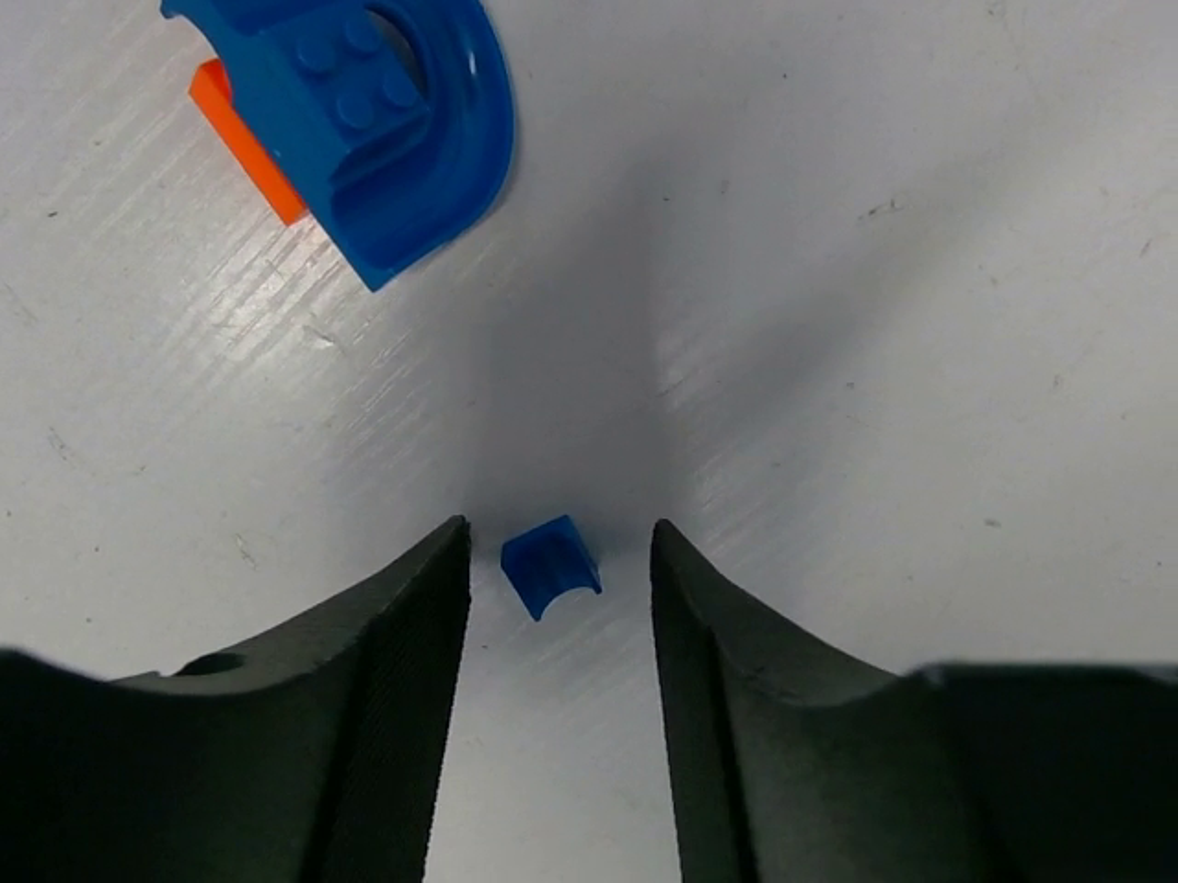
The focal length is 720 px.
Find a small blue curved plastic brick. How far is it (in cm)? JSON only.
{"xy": [551, 567], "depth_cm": 15.1}
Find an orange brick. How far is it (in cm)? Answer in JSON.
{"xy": [243, 142], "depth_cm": 11.0}
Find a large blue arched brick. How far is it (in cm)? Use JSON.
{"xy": [378, 120], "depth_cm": 9.8}
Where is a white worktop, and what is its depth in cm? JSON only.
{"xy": [884, 366], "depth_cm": 14.5}
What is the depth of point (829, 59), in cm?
12.4
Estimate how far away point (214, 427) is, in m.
0.138
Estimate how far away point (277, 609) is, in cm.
15.4
